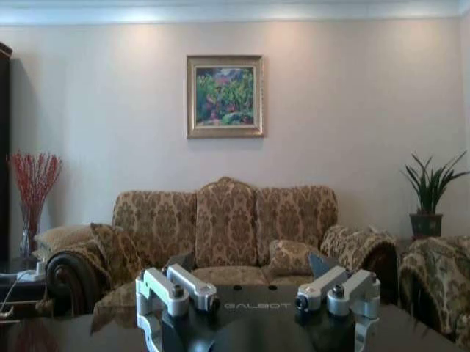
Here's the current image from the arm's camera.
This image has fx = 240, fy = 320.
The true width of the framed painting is 0.80 metres.
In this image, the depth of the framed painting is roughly 2.51 metres.
